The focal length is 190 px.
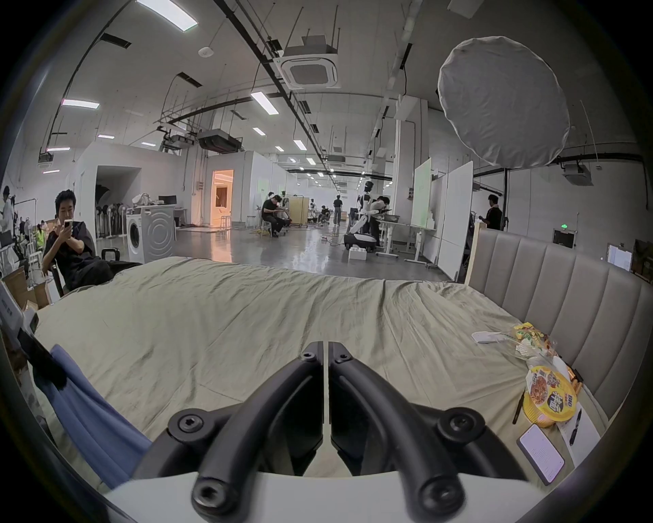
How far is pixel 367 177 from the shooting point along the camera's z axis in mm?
6842

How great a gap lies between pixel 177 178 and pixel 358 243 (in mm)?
7303

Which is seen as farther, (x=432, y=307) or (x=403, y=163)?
(x=403, y=163)

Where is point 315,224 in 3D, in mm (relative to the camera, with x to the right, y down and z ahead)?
(-433, -1377, 7098)

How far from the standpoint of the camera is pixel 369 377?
0.070 meters

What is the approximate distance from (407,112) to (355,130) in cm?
357.7

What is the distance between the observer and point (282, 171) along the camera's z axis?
760.0cm

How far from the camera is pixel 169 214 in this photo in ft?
6.595

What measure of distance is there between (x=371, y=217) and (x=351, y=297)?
3600mm

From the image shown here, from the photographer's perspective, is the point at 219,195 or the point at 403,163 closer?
the point at 403,163

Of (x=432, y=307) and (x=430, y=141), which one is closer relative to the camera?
(x=432, y=307)

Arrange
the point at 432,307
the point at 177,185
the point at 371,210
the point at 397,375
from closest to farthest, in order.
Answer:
the point at 397,375
the point at 432,307
the point at 371,210
the point at 177,185

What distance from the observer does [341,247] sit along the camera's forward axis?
4.503 metres

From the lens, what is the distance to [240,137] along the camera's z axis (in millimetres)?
5998

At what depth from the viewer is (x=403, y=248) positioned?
190.01 inches

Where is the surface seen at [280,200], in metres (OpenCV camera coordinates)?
(-1.286, -1.715, 5.092)

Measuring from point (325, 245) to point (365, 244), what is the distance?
3.538 feet

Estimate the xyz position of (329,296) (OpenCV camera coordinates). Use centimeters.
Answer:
(1.2, 13.3, 74.3)

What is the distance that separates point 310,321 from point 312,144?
26.188ft

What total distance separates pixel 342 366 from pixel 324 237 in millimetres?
5451

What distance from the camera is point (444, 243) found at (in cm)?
288.5

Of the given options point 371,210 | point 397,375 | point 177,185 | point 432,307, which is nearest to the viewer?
point 397,375

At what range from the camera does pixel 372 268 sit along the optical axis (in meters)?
3.045
